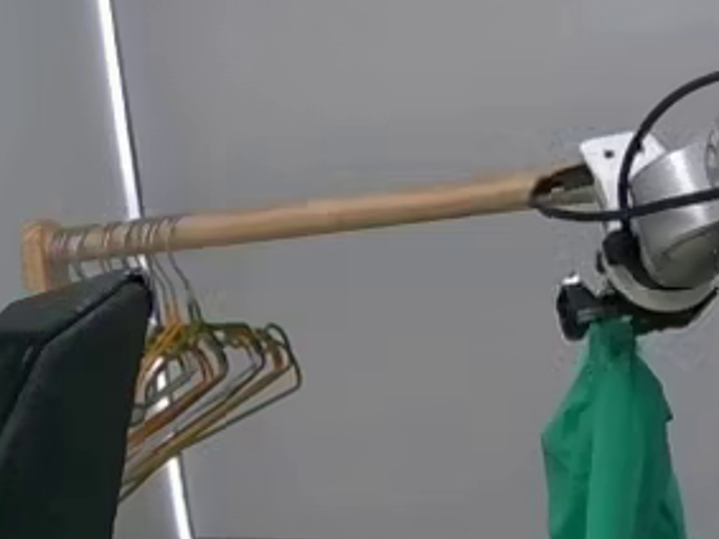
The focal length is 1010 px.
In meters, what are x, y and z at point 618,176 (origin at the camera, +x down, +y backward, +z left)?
(-0.052, -0.563, -0.146)

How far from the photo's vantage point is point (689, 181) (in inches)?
20.24

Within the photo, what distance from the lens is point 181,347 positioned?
824 millimetres

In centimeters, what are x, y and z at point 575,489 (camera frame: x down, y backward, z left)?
(14.7, -66.7, -14.4)

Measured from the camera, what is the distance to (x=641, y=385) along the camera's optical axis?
0.617 metres

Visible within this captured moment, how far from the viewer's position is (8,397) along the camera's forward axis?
0.072 metres

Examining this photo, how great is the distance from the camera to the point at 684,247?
1.722ft

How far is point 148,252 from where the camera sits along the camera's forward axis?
2.606ft

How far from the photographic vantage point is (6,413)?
0.071 meters

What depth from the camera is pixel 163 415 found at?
0.785 m

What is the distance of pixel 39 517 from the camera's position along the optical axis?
73 mm

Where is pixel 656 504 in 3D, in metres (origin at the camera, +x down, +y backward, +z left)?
(0.159, -0.673, -0.200)
